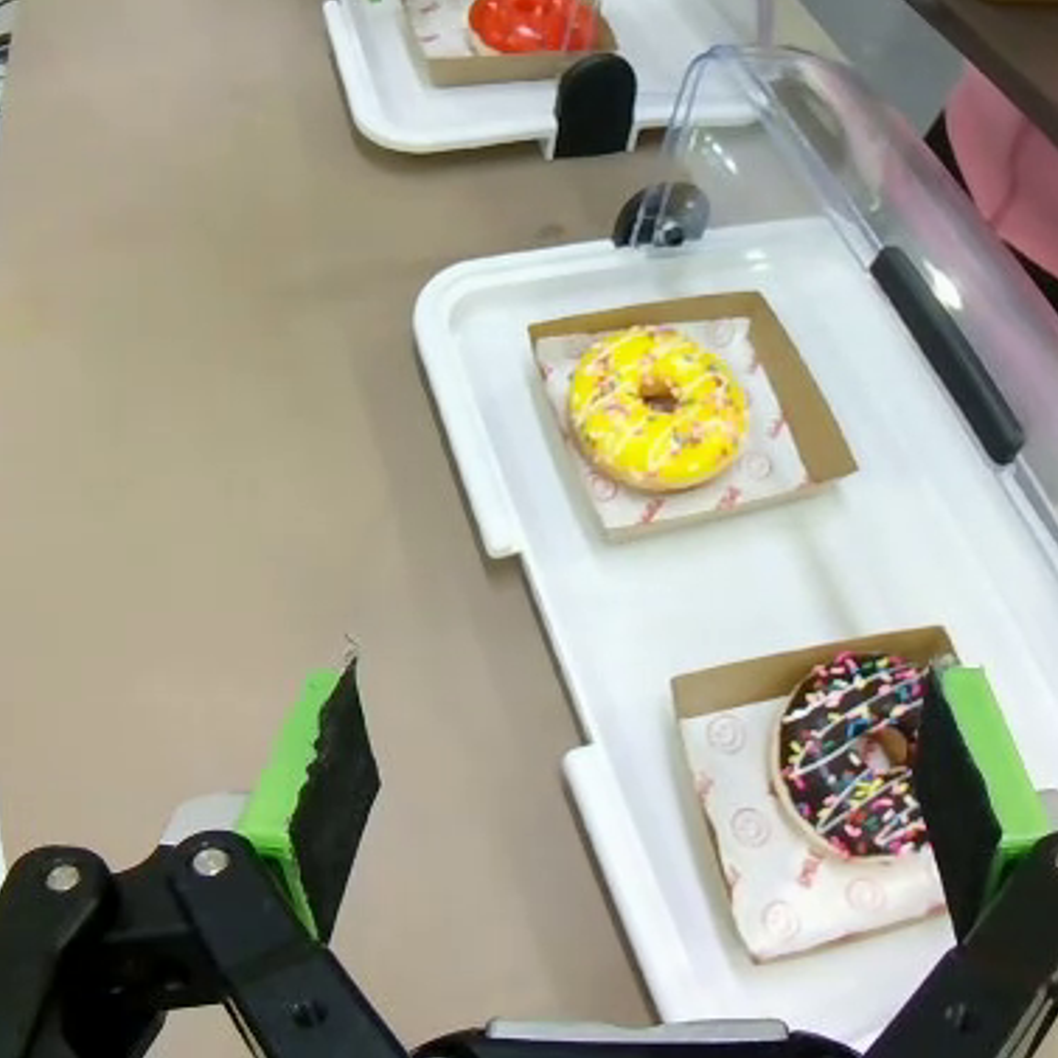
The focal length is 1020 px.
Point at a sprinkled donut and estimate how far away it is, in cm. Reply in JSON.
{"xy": [848, 736], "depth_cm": 41.5}
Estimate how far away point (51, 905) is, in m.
0.081
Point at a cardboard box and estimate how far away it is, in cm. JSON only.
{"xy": [447, 71], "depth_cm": 67.1}
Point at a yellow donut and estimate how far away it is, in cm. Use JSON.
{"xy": [660, 416], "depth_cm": 51.0}
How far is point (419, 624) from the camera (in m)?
0.459
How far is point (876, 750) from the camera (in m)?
0.414
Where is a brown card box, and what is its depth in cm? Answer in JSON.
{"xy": [829, 458], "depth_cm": 52.1}
